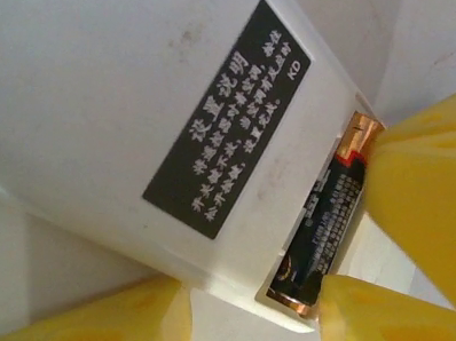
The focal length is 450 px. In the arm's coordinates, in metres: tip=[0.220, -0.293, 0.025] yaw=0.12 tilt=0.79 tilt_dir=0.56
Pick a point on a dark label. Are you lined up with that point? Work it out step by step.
Dark label: at (229, 117)
Spot straight below the gripper: (253, 298)
Offset right in the image ≈ -0.013 m
Offset up in the image ≈ 0.040 m
Image right, in the arm's axes = (cos(yaw), sin(yaw)) = (cos(0.12), sin(0.12)) = (0.993, 0.120)
Image up, in the arm's axes = (-sin(yaw), cos(yaw)) = (-0.120, 0.993)
Move = offset right × image right + offset up × image up = -0.013 × (0.993, 0.120) + 0.040 × (-0.120, 0.993) = (-0.018, 0.038) m
New position = tip + move = (0.220, -0.293) + (-0.018, 0.038) = (0.202, -0.255) m
Length of the move = √((-0.018)² + 0.038²) = 0.042 m
Lined up (within 0.02 m)? 0.042 ≥ 0.02, so no
